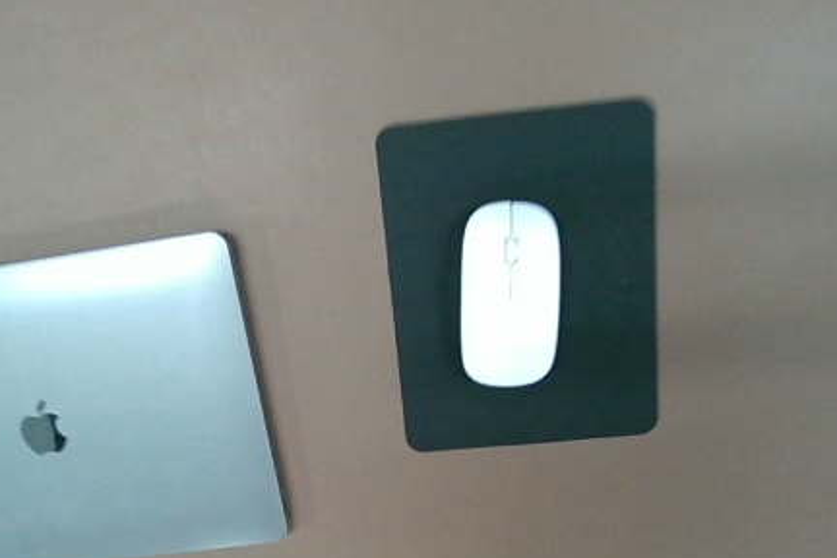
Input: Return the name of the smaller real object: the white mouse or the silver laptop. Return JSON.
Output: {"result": "white mouse"}
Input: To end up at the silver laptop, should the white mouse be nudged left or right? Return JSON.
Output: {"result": "left"}
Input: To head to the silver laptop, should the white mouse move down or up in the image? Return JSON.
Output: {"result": "down"}
